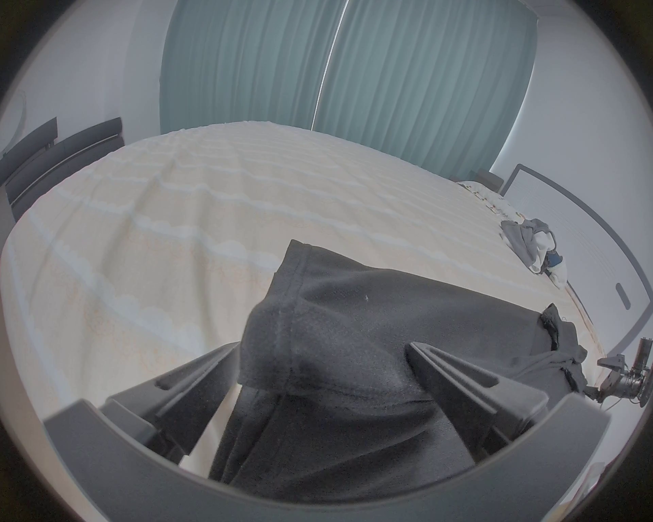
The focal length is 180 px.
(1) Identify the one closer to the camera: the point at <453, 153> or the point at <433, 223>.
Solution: point at <433, 223>
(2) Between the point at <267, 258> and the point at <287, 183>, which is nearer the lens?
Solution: point at <267, 258>
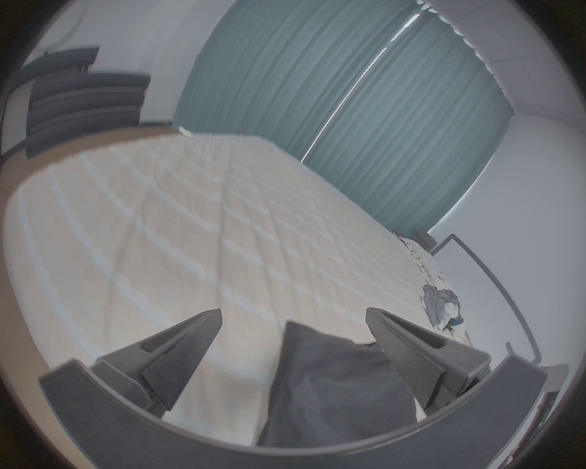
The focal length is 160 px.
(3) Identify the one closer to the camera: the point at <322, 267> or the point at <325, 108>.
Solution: point at <322, 267>
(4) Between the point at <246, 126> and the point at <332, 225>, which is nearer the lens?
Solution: point at <332, 225>
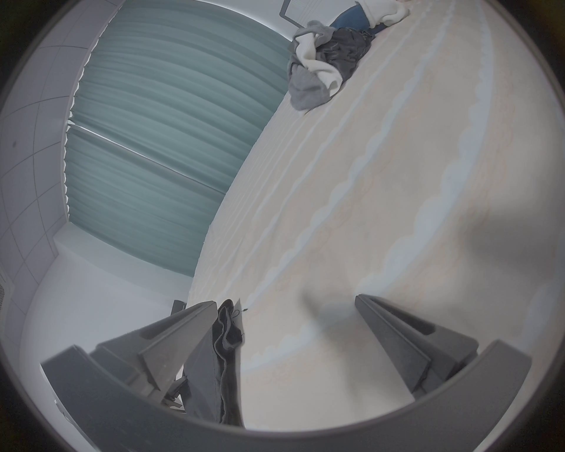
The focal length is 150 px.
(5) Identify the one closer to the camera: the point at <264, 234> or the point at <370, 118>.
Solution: point at <370, 118>
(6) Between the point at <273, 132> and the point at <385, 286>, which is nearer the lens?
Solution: point at <385, 286>
